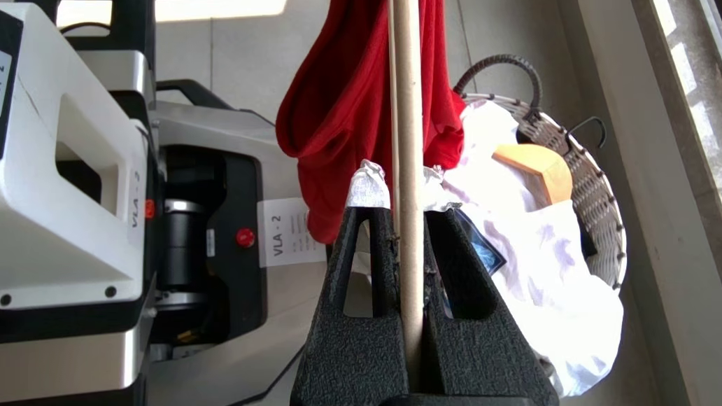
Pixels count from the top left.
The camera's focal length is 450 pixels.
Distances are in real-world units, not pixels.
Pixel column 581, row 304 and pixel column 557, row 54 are 78.6 cm apart.
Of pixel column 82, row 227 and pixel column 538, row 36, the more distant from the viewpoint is pixel column 538, row 36.
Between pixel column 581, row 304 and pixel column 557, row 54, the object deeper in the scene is pixel column 557, row 54.
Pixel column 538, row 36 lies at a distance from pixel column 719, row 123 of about 51.7 cm.
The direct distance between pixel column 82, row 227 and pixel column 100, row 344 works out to 14.9 cm.
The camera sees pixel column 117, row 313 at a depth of 45.0 cm.
